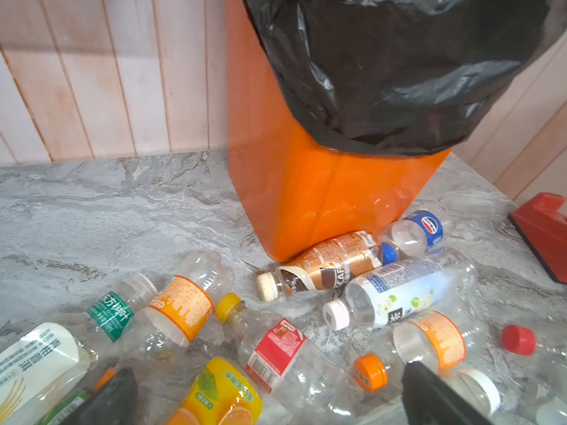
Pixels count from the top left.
(1) quick check: the spot at (361, 210) or the spot at (396, 63) closer to cam?
Solution: spot at (396, 63)
(2) Of the spot at (377, 76) and the spot at (36, 62), which lies nearer to the camera?
Solution: spot at (377, 76)
(3) I'd like to know the distance between the spot at (75, 46) and the spot at (377, 76). Answer in centimetres. Number only.
Solution: 43.8
